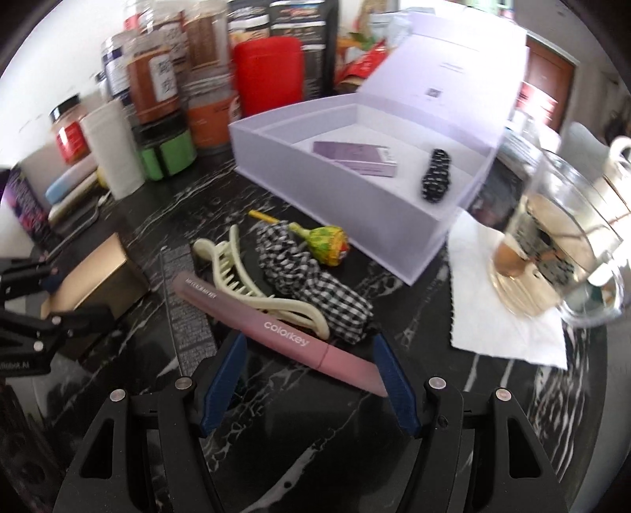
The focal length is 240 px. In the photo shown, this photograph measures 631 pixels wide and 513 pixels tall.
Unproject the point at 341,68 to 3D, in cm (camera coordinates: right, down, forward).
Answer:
(5.7, -36.1, 32.5)

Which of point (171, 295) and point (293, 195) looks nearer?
point (171, 295)

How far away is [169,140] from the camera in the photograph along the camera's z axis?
22.0 cm

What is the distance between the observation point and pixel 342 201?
6.39 inches

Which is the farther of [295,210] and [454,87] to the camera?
[454,87]

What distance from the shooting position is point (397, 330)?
13.9 centimetres

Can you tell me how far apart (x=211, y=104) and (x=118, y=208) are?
0.574ft

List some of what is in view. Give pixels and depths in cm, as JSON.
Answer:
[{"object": "lollipop", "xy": [327, 243], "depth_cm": 15.3}, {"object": "pink tube", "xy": [276, 328], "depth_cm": 11.7}, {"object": "small purple box", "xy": [355, 158], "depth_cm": 22.9}, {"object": "cream hair clip", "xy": [292, 306], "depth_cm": 12.5}, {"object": "dotted scrunchie", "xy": [436, 180], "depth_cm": 20.4}]

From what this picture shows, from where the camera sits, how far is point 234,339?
0.334ft

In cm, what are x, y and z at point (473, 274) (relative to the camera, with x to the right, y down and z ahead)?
(12.7, 0.4, 15.9)

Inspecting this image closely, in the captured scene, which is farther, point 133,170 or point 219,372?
point 133,170

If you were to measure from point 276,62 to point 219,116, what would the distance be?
0.106 meters

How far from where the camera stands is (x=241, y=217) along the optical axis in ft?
0.666

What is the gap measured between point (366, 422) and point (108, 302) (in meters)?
0.184

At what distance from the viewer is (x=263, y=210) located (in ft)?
0.681

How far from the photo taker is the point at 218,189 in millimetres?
232

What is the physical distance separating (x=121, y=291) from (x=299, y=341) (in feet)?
0.430

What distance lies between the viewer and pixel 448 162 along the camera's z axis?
0.728 ft
